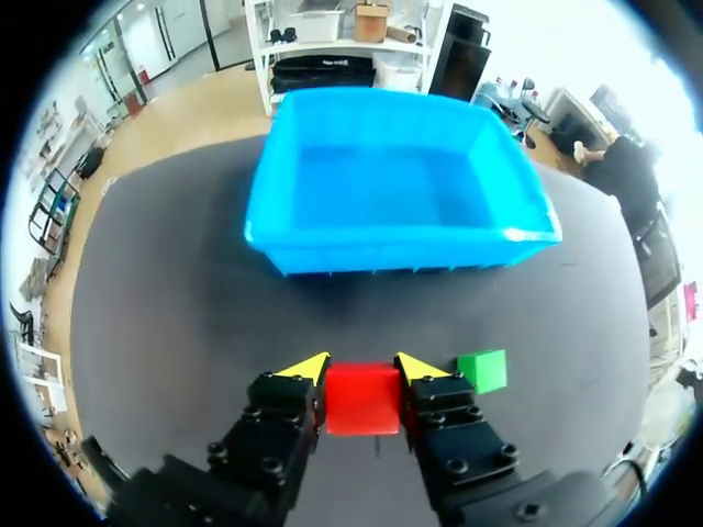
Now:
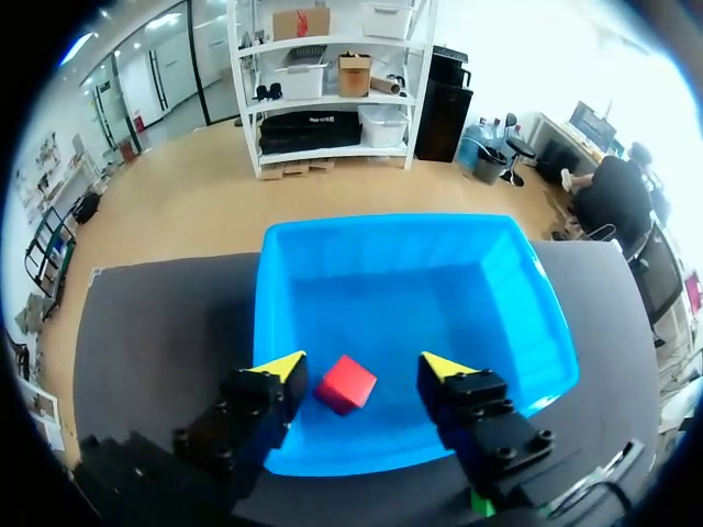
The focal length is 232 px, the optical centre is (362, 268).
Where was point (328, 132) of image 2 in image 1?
[342, 74]
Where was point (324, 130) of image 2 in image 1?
[337, 72]
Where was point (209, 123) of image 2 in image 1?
[218, 69]
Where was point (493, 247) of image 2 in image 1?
[479, 140]
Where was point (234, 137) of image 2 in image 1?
[245, 80]
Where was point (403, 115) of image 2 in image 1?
[418, 64]
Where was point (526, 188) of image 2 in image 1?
[538, 151]
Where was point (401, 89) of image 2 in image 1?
[418, 39]
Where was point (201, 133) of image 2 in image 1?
[210, 78]
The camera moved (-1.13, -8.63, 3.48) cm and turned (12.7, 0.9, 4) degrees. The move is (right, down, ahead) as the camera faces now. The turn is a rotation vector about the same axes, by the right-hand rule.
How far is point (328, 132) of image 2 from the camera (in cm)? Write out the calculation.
Same point in image 1: (342, 74)
Lens distortion: too large to triangulate
Depth ≈ 134.6 cm
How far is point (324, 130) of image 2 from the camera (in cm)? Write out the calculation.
Same point in image 1: (337, 72)
Lens distortion: too large to triangulate
Depth ≈ 132.8 cm
